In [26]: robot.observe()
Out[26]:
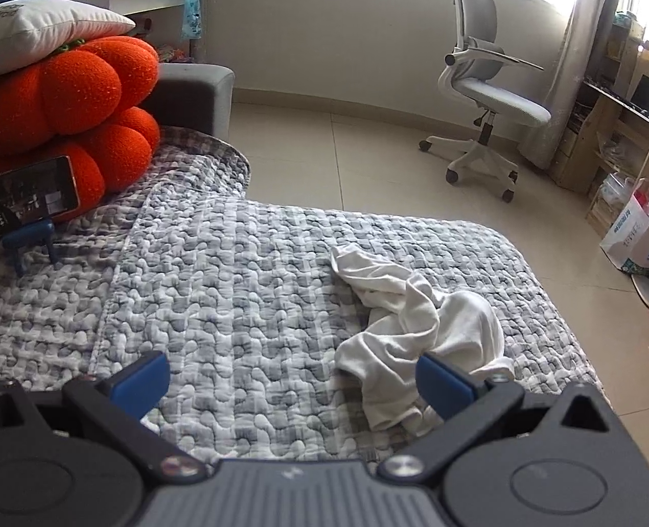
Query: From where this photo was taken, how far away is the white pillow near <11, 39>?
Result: About 0.28 meters
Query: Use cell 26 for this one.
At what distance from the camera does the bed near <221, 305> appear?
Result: About 0.40 meters
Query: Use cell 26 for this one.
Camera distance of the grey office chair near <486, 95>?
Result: About 1.47 meters
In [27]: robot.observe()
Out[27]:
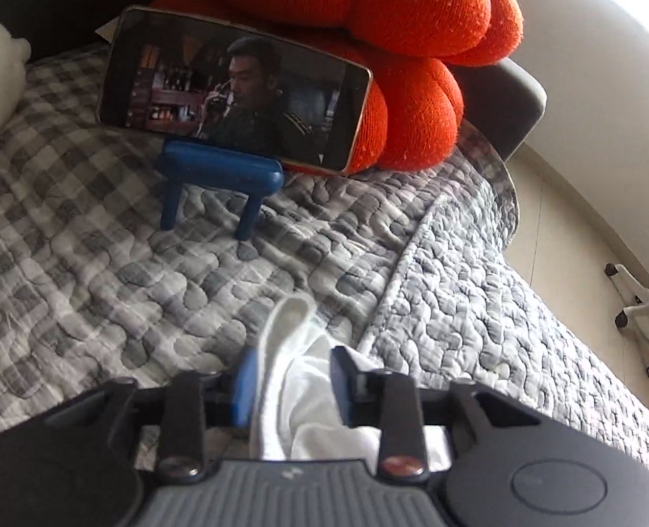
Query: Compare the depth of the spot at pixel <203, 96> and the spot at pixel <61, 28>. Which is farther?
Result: The spot at pixel <61, 28>
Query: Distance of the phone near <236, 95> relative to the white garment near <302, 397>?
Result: About 0.17 meters
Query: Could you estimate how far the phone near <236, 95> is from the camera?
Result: About 0.21 meters
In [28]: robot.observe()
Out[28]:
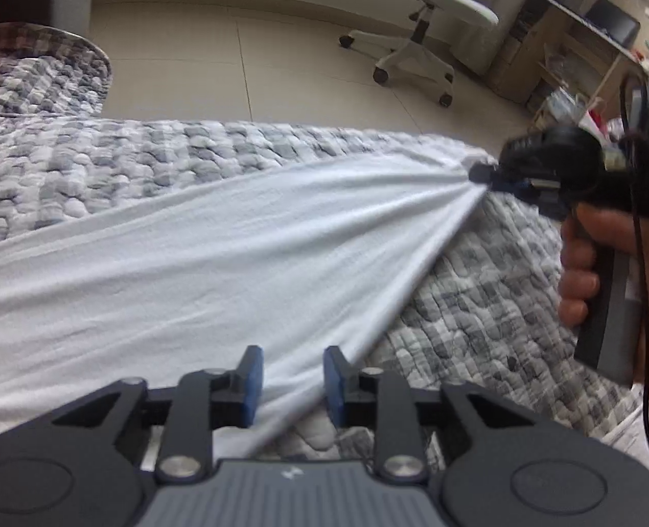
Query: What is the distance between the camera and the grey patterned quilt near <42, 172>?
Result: About 0.19 meters
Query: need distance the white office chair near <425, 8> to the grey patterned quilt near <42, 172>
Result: About 1.63 meters
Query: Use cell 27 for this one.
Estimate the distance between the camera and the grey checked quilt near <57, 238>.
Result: About 0.20 meters
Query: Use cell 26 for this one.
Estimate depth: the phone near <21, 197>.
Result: About 0.36 meters
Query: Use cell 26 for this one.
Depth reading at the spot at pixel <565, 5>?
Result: About 1.64 meters
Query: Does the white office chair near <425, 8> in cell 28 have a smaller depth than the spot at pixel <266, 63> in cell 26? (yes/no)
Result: Yes
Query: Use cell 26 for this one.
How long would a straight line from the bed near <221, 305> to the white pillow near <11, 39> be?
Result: About 0.43 meters
